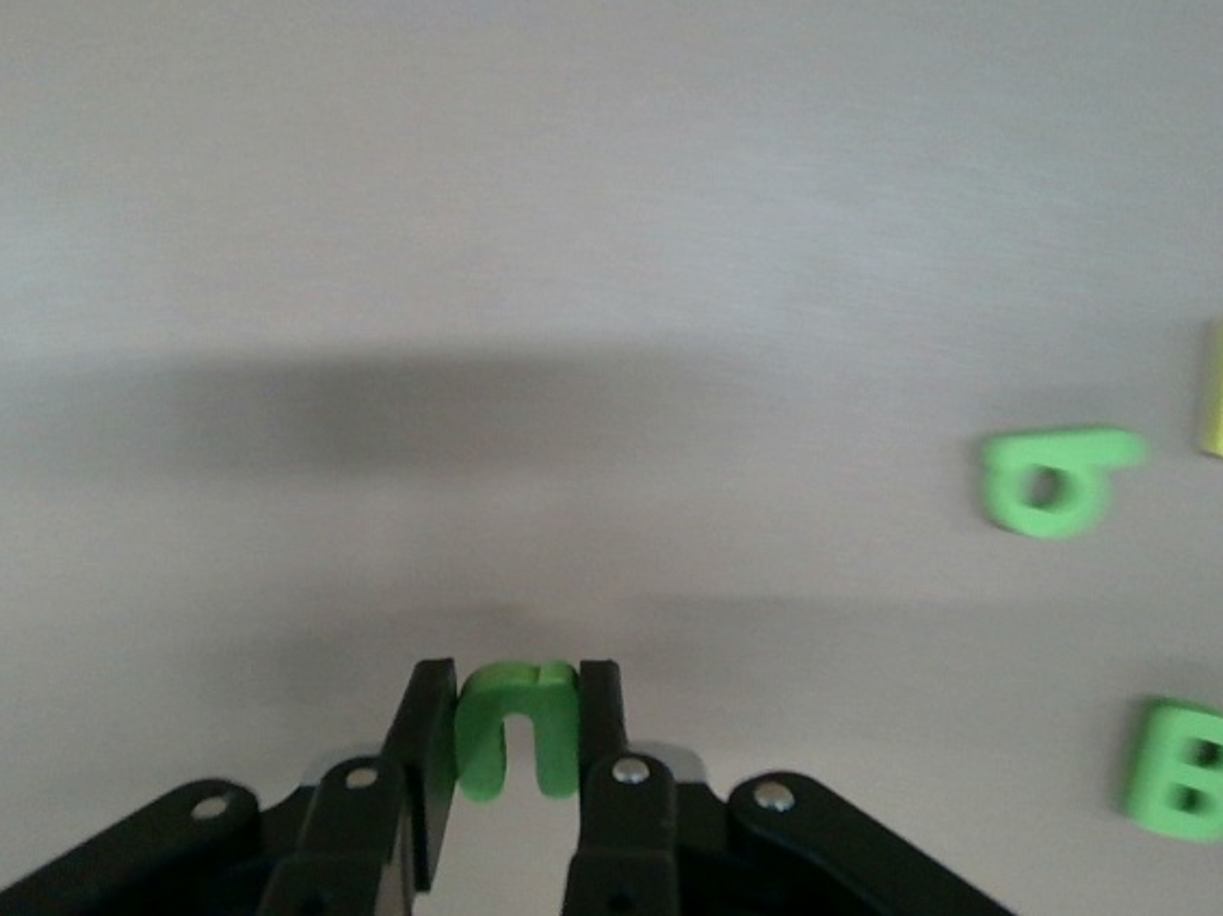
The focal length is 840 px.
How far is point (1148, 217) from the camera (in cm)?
19.4
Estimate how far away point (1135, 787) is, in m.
0.20
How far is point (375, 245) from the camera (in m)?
0.20
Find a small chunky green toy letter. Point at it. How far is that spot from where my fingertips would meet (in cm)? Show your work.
Where the fingertips would meet: at (516, 704), depth ~ 16.4 cm
Small chunky green toy letter: at (1195, 759), depth ~ 19.9 cm
Forward = object depth - fingertip depth = 19.9 - 16.4 = 3.5 cm
Right of the fingertips ~ 16.0 cm
Down from the fingertips ~ 2.6 cm
Total distance = sqrt(forward**2 + right**2 + down**2) = sqrt(3.5**2 + 16.0**2 + 2.6**2) = 16.6 cm
